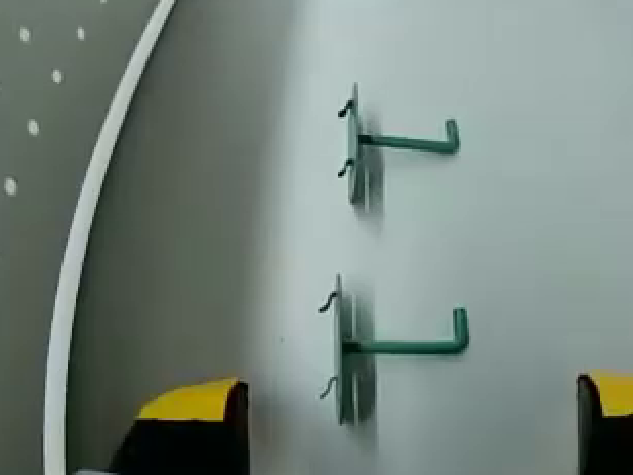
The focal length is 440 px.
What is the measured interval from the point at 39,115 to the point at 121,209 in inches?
2.18

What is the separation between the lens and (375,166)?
16.0 cm

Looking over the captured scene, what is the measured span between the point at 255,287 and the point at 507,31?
159mm

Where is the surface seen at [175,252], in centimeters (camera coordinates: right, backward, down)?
(-5.6, -16.5, 0.7)

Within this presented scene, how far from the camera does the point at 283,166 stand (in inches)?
6.66

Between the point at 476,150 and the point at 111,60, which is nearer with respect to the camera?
the point at 476,150

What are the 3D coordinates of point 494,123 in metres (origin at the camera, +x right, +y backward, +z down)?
(0.069, -0.156, -0.044)

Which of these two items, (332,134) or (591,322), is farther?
(332,134)

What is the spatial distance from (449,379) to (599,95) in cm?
13.4

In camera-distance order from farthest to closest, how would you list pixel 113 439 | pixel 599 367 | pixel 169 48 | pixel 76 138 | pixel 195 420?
pixel 169 48 > pixel 76 138 > pixel 113 439 > pixel 599 367 > pixel 195 420

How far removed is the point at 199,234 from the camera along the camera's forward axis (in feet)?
0.544

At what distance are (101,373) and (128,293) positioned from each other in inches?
1.38

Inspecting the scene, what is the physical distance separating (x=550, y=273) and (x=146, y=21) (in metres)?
0.237

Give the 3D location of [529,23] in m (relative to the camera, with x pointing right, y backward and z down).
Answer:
(0.100, -0.172, -0.103)

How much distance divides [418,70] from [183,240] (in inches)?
4.77

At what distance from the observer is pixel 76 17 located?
156 mm

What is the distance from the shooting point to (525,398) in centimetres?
11.9

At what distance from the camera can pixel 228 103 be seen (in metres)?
0.189

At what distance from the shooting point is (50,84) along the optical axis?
0.149 meters

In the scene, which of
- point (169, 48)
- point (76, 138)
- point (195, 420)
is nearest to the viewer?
point (195, 420)

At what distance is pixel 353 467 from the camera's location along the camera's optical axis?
0.405ft

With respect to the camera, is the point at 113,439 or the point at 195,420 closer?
the point at 195,420

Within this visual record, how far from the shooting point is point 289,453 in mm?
129
